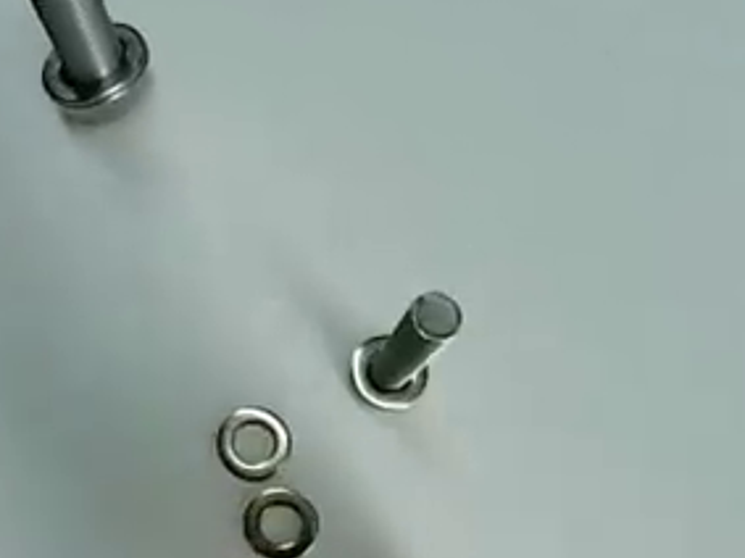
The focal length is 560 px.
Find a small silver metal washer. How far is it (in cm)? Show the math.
Pixel: (248, 469)
Edge pixels: (228, 419), (277, 468)
Size in the image = √((277 − 228)² + (468 − 419)²) = 69 px
Actual size ≈ 1.8 cm
Distance from the camera = focal length × actual size ÷ size in the image = 560 × 1.8 ÷ 69 = 14.6 cm
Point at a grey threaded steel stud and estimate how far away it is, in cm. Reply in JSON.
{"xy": [96, 61], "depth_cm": 14.7}
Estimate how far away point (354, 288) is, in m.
0.157
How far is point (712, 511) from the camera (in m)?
0.143
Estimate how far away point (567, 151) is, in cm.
17.1
